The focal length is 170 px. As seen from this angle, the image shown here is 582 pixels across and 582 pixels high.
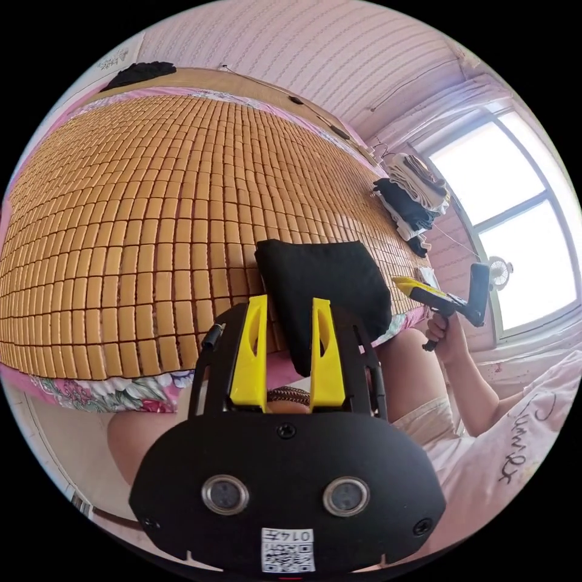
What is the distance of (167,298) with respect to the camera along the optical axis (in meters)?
0.192

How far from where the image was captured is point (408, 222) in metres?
0.669

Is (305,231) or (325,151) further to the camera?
(325,151)

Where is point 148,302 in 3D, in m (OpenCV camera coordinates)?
(-0.191, 0.007, 0.177)

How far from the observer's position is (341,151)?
0.721 metres

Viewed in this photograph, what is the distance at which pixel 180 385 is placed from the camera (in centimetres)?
18.2

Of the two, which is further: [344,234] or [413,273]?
[413,273]

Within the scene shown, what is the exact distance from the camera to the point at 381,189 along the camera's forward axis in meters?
0.690

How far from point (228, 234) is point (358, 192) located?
633 millimetres

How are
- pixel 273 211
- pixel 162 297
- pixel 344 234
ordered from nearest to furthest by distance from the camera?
pixel 162 297, pixel 273 211, pixel 344 234

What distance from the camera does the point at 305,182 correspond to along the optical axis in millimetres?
434

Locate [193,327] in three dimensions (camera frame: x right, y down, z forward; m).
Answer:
(-0.132, 0.040, 0.203)

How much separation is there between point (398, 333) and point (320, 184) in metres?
0.561

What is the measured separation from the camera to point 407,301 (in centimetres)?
55.1

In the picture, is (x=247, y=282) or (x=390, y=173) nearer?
(x=247, y=282)

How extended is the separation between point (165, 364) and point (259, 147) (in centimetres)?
57.0

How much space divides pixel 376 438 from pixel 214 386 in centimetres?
6.6

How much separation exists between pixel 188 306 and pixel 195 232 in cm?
11.9

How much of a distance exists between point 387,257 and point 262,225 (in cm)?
48.0

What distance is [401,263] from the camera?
2.071ft

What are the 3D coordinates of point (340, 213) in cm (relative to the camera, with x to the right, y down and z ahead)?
(14.4, -25.1, 46.9)

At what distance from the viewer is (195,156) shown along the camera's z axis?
26.6 centimetres

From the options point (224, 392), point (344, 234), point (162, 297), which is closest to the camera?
point (224, 392)
